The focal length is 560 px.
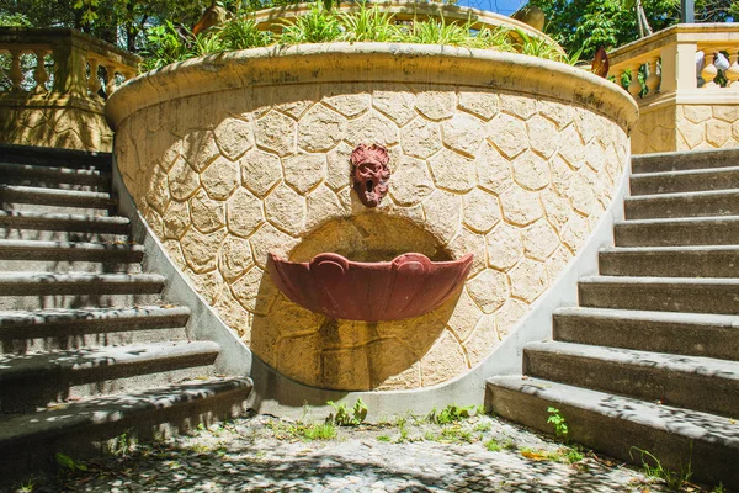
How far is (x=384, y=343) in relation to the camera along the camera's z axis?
340 cm

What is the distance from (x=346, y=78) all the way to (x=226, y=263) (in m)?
1.38

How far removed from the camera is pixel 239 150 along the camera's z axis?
11.5 ft

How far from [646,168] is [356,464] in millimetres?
3560

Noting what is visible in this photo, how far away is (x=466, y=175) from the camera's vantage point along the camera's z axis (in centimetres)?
343

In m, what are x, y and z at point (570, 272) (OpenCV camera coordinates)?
(1.36, 0.18, 3.76)

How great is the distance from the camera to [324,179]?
11.0ft

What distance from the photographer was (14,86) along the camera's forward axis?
6574 mm

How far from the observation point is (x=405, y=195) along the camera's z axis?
131 inches

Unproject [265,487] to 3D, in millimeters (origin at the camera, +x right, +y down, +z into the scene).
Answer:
(-455, 1052, 2428)

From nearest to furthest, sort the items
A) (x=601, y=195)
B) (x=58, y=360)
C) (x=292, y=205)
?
(x=58, y=360)
(x=292, y=205)
(x=601, y=195)

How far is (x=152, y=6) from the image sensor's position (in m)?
9.30

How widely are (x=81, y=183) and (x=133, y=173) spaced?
818 mm

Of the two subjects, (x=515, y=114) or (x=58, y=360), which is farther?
(x=515, y=114)

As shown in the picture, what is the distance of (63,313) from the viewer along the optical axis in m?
3.17

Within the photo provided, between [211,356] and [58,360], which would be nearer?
[58,360]

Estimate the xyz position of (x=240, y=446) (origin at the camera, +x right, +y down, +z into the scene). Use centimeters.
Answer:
(-69, 107, 297)

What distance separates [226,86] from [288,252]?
1.14m

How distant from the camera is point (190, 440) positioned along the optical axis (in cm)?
299

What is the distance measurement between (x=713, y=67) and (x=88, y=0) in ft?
21.3

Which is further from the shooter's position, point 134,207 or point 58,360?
point 134,207

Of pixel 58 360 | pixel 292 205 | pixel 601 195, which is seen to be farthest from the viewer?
pixel 601 195

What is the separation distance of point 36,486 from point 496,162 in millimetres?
2912
